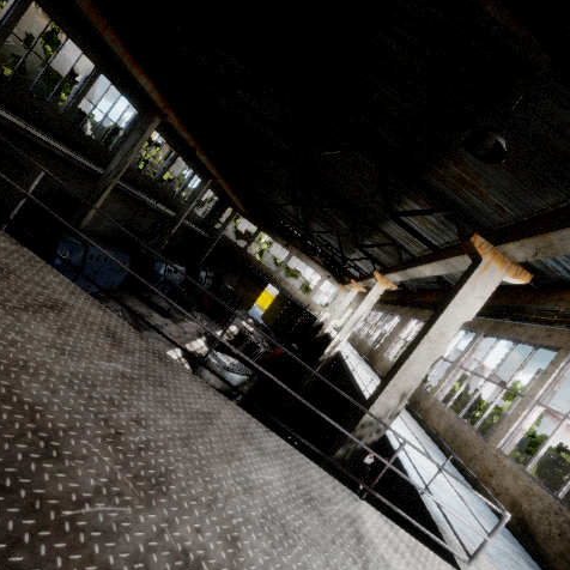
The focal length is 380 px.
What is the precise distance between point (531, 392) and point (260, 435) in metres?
7.42

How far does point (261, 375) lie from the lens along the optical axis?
847 inches

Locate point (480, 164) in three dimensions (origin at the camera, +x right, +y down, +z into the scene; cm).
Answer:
(414, -251, 802)

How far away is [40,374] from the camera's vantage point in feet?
6.70

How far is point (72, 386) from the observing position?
212 cm

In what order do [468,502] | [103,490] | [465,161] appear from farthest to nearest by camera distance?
[465,161]
[468,502]
[103,490]

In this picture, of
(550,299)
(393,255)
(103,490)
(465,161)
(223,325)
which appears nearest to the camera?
(103,490)

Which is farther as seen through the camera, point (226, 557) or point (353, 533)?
point (353, 533)

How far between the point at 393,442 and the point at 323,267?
32.4 metres

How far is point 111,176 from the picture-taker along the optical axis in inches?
683

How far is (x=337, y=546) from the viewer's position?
234 cm

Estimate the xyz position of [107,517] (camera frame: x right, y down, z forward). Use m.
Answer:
(-0.69, 0.92, 1.49)

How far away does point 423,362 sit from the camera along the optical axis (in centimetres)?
651

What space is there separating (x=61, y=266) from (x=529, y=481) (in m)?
14.4

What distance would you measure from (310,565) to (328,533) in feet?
1.49

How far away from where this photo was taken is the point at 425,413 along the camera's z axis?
1152 centimetres

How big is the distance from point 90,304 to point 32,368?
1.33 m

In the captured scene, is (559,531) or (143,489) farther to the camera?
(559,531)

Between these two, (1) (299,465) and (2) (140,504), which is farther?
(1) (299,465)

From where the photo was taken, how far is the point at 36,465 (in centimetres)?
151

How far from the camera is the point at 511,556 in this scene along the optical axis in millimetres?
4828

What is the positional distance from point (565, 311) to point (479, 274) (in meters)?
3.90

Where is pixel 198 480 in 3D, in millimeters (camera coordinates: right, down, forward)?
(-469, 1072, 2060)
